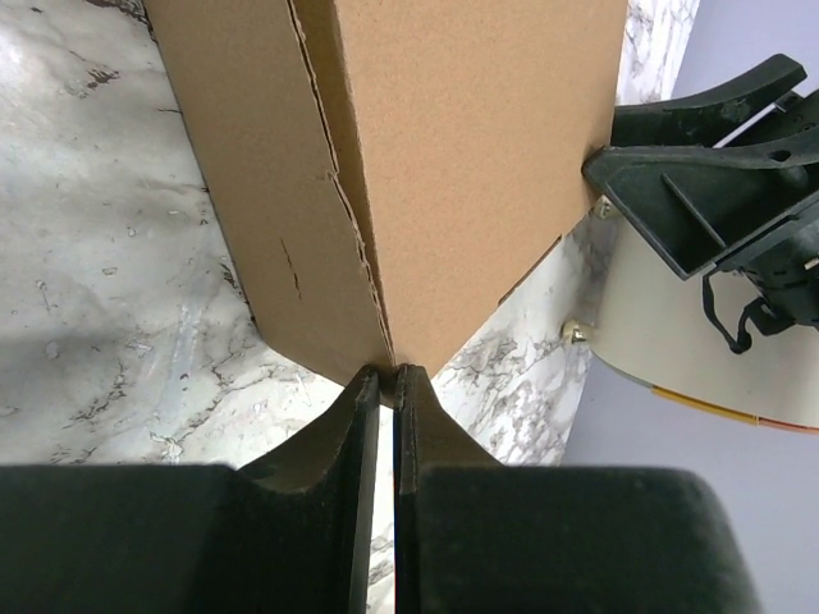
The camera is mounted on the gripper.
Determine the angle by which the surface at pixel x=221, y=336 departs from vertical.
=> 90°.
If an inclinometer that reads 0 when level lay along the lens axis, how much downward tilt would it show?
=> 32°.
